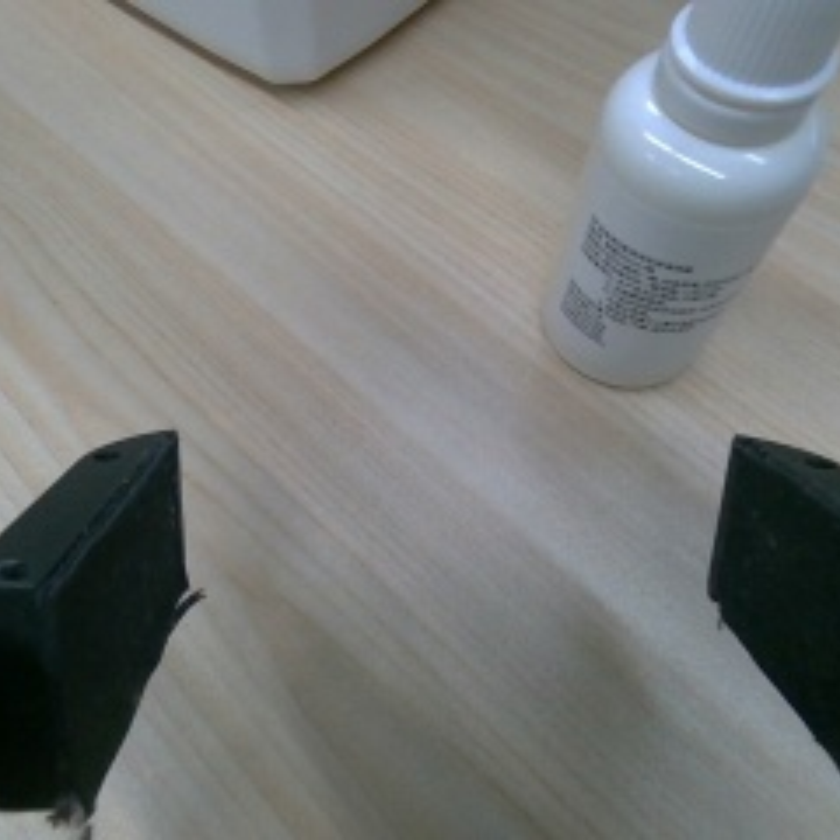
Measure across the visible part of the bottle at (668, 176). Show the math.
Physical size ≈ 2.8 cm
Edges: (592, 155), (791, 210)
Size in the image = √((791 - 592)² + (210 - 155)²) = 206 px
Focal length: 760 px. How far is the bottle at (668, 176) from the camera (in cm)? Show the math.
Distance = focal length × physical size / size in the image = 760 × 2.8 / 206 = 10.3 cm
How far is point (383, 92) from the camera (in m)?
0.179
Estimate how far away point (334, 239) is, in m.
0.159
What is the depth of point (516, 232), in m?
0.160
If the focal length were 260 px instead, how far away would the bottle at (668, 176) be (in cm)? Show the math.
Distance = focal length × physical size / size in the image = 260 × 2.8 / 206 = 3.5 cm
